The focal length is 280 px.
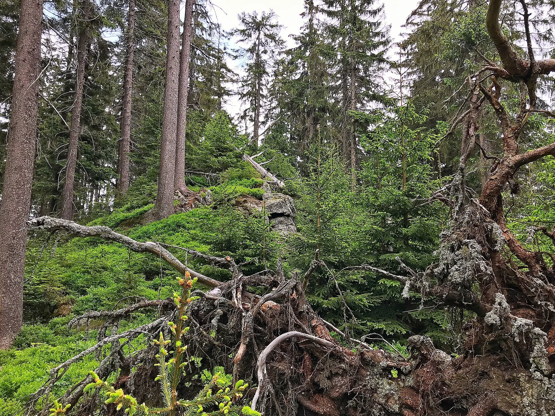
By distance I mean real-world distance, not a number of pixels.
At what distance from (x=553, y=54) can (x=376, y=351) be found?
14332mm

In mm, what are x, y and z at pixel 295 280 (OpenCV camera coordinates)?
(163, 638, 2491)

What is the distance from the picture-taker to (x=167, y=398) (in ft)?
4.25

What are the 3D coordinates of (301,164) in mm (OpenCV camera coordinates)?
(1940, -3574, 23285)

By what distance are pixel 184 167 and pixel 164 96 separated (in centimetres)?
365

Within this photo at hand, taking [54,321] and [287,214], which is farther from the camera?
[287,214]

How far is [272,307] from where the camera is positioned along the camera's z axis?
2478 millimetres

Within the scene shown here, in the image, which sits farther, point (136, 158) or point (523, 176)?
point (136, 158)

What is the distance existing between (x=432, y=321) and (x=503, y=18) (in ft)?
14.2

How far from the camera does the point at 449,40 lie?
11510 mm

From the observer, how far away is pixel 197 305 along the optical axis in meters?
2.48

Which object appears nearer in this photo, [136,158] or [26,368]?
[26,368]

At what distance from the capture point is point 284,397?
79.2 inches

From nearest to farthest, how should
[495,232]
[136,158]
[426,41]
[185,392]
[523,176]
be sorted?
[495,232], [185,392], [523,176], [426,41], [136,158]

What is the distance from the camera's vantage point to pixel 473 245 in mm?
1809

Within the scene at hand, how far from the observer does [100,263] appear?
24.6 feet

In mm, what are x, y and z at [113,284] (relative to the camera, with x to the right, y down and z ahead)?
(-3634, 1696, 6282)

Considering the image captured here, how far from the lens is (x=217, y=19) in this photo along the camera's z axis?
453 inches

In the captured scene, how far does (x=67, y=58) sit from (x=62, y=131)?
8.74 m

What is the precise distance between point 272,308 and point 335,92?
2168 cm

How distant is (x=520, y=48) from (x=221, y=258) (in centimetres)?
1255

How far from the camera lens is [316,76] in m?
21.1

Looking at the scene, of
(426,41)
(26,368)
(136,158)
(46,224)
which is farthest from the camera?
(136,158)
